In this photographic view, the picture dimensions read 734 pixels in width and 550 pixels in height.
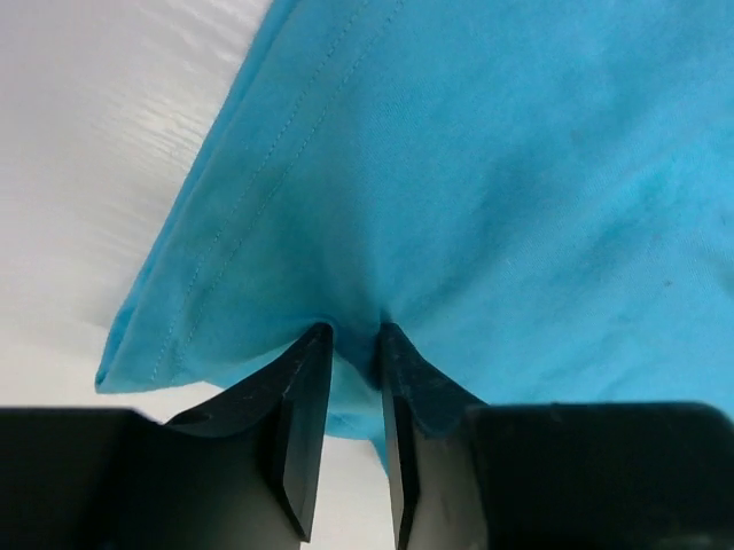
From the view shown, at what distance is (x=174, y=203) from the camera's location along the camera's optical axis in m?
0.122

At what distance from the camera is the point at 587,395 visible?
168 mm

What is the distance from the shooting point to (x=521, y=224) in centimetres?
12.7

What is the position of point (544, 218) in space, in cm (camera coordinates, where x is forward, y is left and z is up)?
(12.6, -4.9, 1.8)

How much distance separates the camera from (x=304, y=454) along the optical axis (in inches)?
4.14

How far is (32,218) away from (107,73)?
0.157ft

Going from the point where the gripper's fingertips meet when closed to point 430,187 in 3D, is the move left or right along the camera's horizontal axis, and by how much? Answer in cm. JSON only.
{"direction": "right", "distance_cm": 2.2}

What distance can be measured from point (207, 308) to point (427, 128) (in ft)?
0.267

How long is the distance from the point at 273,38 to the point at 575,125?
0.077 metres

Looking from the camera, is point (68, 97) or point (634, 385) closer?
point (68, 97)

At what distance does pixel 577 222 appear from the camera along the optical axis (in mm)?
127

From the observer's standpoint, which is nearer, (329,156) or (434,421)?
(434,421)

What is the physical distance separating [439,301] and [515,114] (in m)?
0.058

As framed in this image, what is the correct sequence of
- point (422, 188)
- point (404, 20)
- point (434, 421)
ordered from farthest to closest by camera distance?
point (422, 188) > point (404, 20) > point (434, 421)

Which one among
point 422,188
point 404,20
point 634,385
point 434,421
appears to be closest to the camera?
point 434,421

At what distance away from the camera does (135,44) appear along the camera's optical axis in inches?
3.96

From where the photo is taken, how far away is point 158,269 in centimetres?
12.9

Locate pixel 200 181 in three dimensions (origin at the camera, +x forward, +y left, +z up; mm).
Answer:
(117, 45, 26)

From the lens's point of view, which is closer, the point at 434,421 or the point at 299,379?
the point at 434,421

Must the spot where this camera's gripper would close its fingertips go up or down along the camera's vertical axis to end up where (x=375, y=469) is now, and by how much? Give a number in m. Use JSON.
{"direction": "down", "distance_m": 0.065}

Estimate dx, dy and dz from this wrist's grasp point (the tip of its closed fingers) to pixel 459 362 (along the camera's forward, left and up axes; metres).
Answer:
(0.006, -0.037, -0.012)

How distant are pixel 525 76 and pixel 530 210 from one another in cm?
3.5

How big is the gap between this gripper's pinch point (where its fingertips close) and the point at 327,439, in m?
0.057

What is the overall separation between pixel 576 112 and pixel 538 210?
0.026 meters

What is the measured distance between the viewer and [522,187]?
0.402 feet

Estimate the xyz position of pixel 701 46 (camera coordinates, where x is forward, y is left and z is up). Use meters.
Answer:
(0.104, -0.077, 0.055)

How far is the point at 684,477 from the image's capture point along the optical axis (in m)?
0.030
